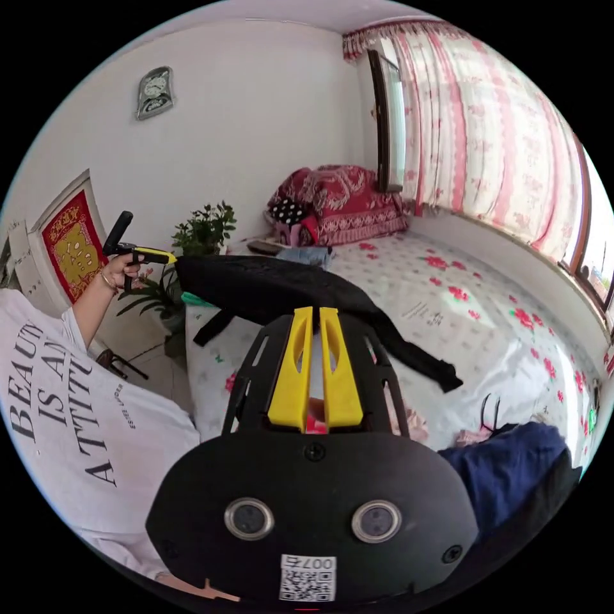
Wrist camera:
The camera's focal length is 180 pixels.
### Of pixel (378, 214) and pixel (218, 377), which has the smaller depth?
pixel (218, 377)

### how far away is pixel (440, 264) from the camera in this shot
approximately 130 cm

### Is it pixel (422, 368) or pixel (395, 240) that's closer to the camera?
pixel (422, 368)

